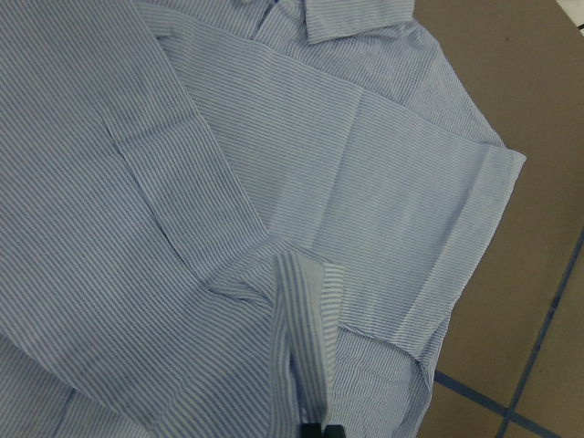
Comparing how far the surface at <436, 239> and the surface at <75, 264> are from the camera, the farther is the surface at <436, 239>.
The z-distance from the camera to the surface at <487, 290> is 42 centimeters.
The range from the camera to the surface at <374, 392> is 36 centimeters.
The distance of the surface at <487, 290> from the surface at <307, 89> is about 27 centimeters.
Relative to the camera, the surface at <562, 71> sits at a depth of 45 centimeters.
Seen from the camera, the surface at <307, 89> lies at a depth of 32 centimeters.
